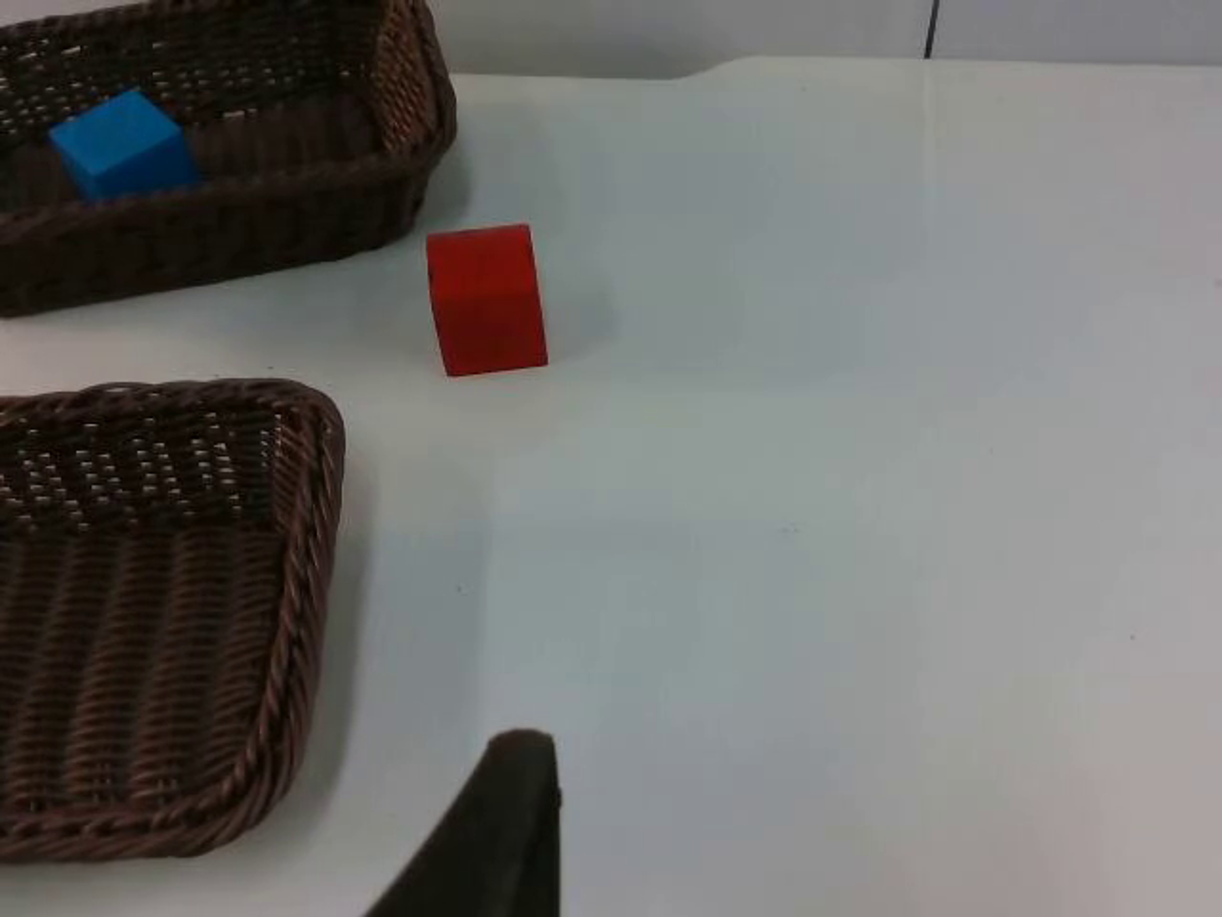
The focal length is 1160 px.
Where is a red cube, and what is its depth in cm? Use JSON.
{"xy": [484, 300], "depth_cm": 52.4}
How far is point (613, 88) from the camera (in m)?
0.714
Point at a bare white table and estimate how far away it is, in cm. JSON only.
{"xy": [858, 478], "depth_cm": 50.4}
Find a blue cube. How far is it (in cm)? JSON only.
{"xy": [121, 144], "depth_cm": 57.4}
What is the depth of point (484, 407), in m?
0.544
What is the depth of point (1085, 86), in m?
0.690
